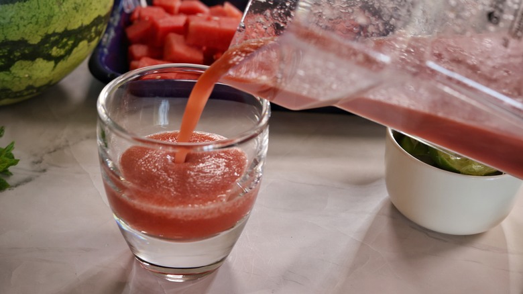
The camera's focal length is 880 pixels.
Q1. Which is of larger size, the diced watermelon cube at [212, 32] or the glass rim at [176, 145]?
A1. glass rim

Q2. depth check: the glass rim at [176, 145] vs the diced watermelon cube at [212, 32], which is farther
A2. diced watermelon cube

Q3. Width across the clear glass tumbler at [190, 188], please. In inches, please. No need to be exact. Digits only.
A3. 3

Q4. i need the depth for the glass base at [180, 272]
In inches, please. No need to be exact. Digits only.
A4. 18

